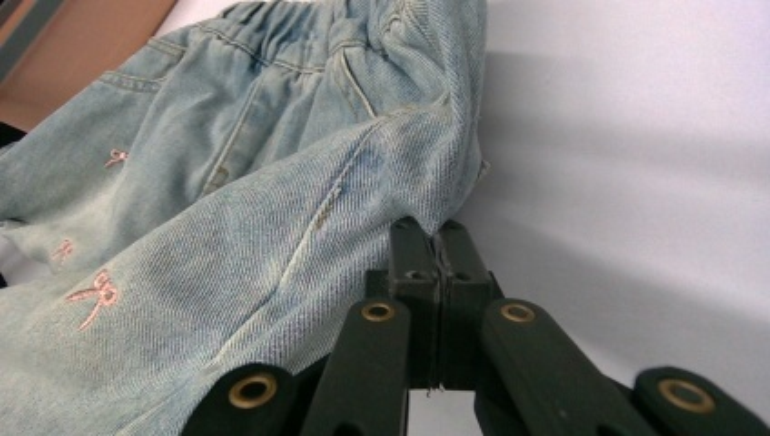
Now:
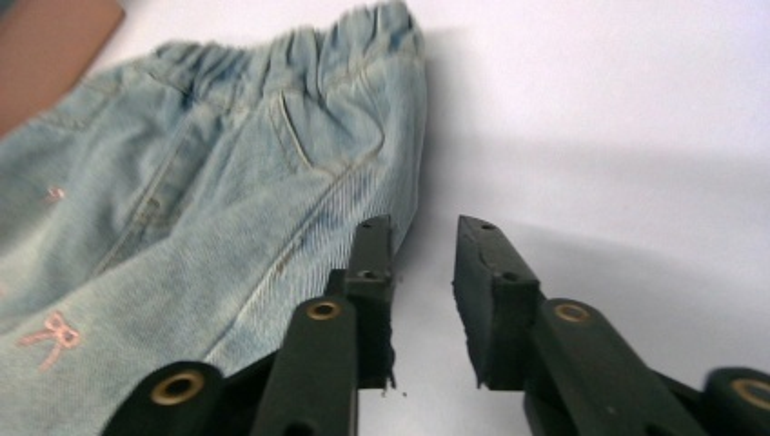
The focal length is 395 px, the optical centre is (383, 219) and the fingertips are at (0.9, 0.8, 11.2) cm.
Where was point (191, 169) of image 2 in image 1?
[260, 137]
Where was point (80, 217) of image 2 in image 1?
[156, 183]
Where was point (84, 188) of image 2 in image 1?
[156, 153]
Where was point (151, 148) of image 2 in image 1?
[221, 114]
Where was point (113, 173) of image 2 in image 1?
[186, 140]
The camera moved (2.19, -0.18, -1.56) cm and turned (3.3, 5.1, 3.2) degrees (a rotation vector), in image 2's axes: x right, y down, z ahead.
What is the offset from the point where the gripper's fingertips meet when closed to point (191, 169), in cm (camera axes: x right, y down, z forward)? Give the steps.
Match in image 1: (260, 137)
Lens distortion: small
Corrected for the turn = (260, 137) rotated by (-3.3, -5.1, -3.2) degrees = (218, 166)
Disparity in x = 218 - 191 = 27 px
Pixels from centre = 218 - 383 = -165 px
Depth = (focal length * move right - pixels from centre * move ahead) / disparity = (395 * 2.19 - (-165) * (-1.56)) / 27 = (865.05 - 257.4) / 27 = 607.65 / 27 = 22.5 cm
Right of the camera = (x - centre x) * depth / focal length = (191 - 383) * 22.5 / 395 = -10.9 cm
Down from the camera = (y - centre y) * depth / focal length = (169 - 219) * 22.5 / 395 = -2.8 cm
From the fingertips = (right, down, depth) - fingertips = (-10.9, -2.8, 22.5) - (0.9, 0.8, 11.2) = (-11.8, -3.6, 11.3) cm
Between the fingers? no
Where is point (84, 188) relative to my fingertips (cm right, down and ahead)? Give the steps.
Match in image 1: (156, 153)
Lens distortion: small, but the parallax is too slight for a reliable depth
Depth ≈ 23.0 cm
Right of the camera ≈ -17.6 cm
Down from the camera ≈ -1.9 cm
From the fingertips = (right, down, depth) - fingertips = (-17.6, -1.9, 23.0) - (0.9, 0.8, 11.2) = (-18.5, -2.7, 11.8) cm
Between the fingers? no
